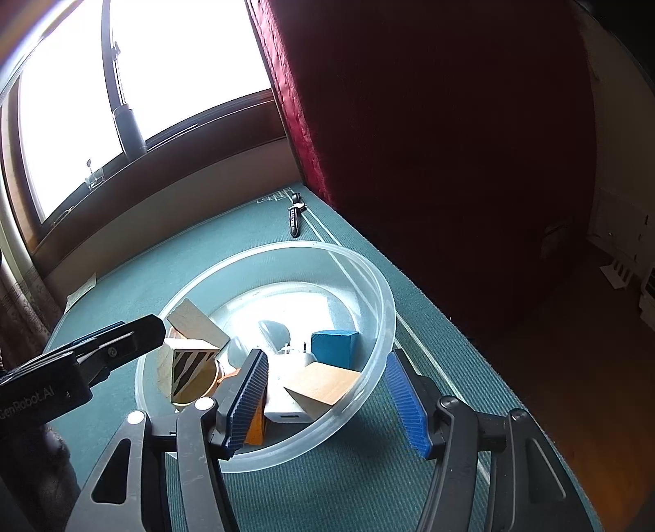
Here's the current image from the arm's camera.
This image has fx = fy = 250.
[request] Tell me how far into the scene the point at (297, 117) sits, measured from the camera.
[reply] 38 centimetres from the camera.
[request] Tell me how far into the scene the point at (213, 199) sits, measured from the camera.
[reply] 59 centimetres from the camera.
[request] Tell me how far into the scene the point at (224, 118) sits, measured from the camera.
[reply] 49 centimetres from the camera.
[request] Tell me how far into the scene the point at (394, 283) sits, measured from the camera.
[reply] 23 centimetres from the camera.
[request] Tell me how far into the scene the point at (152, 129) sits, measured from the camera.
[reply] 53 centimetres from the camera.
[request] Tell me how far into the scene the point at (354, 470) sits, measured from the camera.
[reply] 12 centimetres from the camera.
